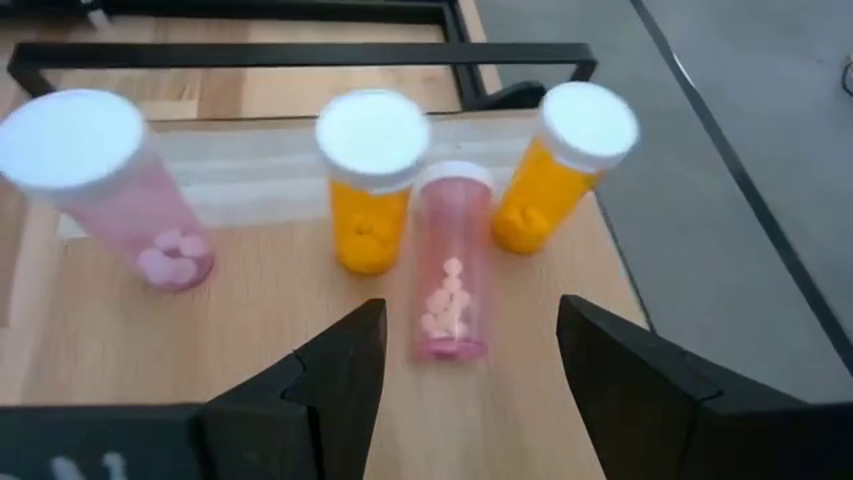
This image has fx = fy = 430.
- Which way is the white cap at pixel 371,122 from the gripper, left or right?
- Left.
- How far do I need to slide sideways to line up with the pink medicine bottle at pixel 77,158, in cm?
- Left: 8.0 centimeters.
